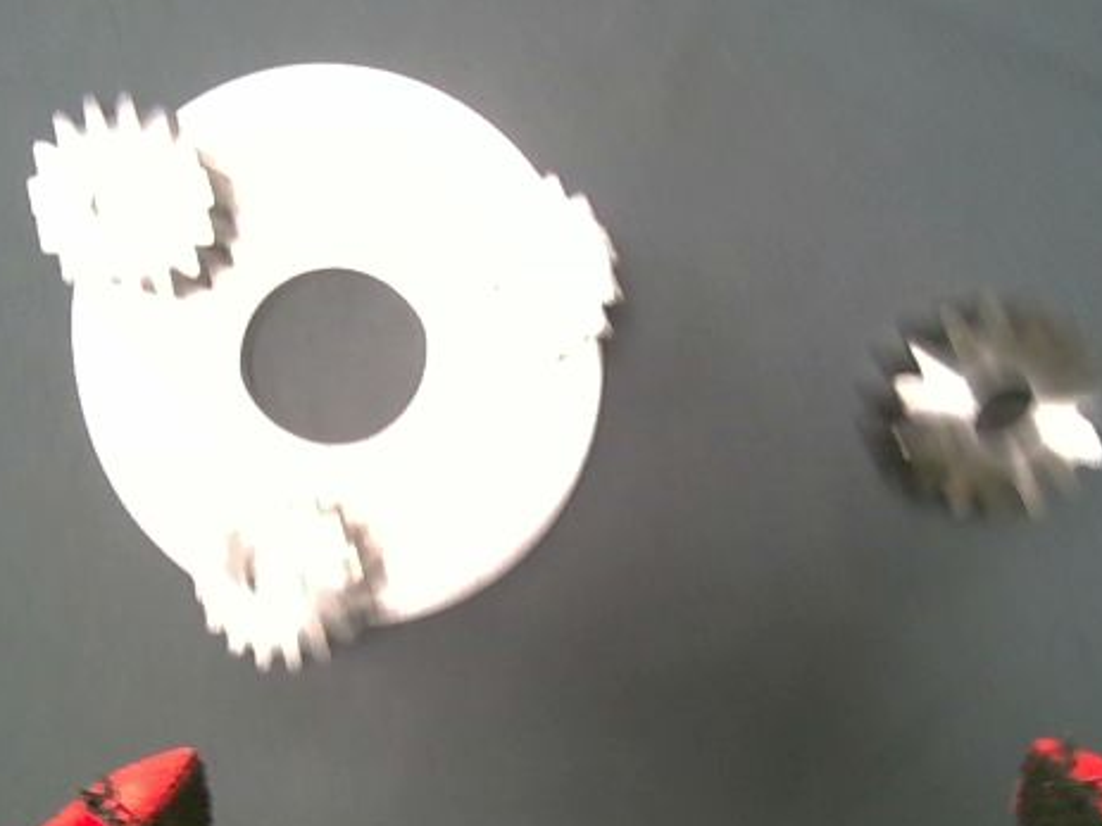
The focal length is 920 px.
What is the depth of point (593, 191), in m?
0.237
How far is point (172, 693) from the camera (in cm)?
26.3
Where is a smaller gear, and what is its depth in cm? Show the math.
Pixel: (127, 203)
Edge pixels: (29, 194), (222, 194)
Span in pixels = 222 − 29 = 193 px
Real span ≈ 4.3 cm
Depth = focal length × real span / span in pixels = 920 × 4.3 / 193 = 20.5 cm
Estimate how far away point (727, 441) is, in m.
0.248
